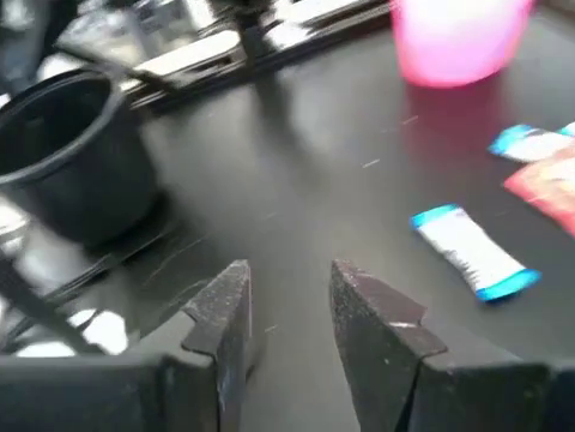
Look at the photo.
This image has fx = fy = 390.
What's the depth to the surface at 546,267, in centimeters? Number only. 30.6
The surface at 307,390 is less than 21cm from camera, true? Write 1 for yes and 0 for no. 0
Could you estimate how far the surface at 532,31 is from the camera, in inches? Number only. 19.6
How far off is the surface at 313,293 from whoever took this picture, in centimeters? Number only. 33.2
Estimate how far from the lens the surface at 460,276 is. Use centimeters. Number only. 31.6
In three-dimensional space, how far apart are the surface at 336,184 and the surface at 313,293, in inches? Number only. 5.0
